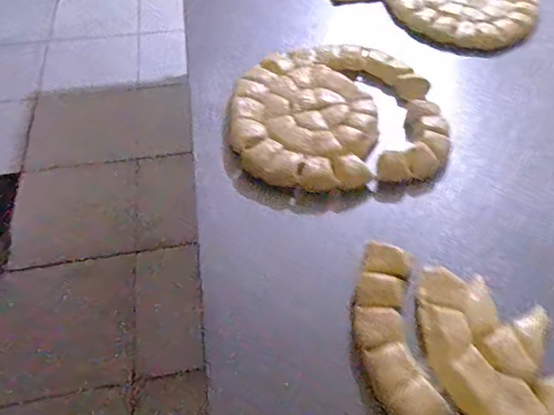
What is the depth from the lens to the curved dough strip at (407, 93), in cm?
66.8
